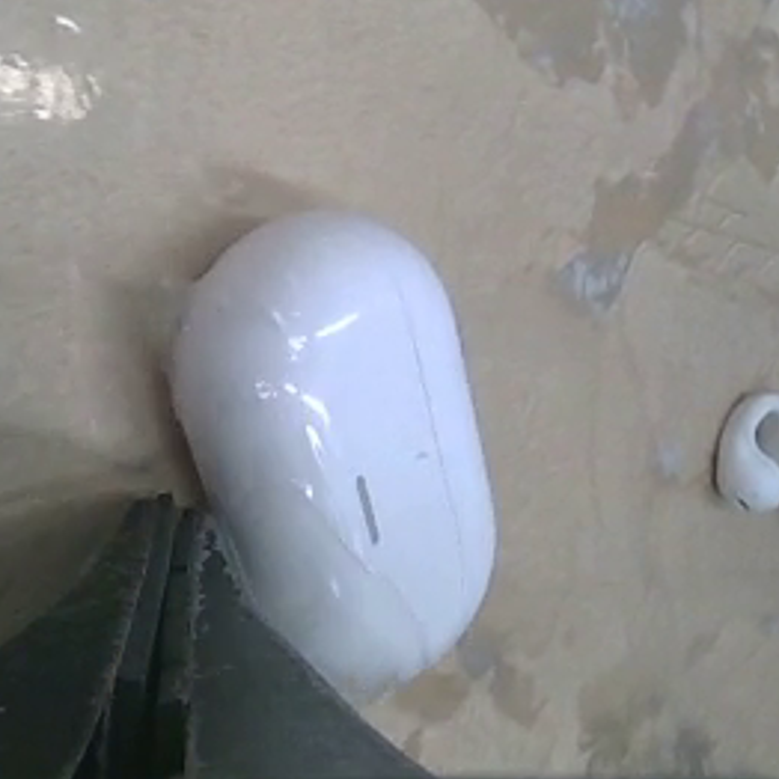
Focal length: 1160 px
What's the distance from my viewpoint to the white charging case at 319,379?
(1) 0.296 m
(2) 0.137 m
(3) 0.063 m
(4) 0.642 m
(2) 0.137 m
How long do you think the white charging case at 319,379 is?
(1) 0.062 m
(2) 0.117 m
(1) 0.062 m
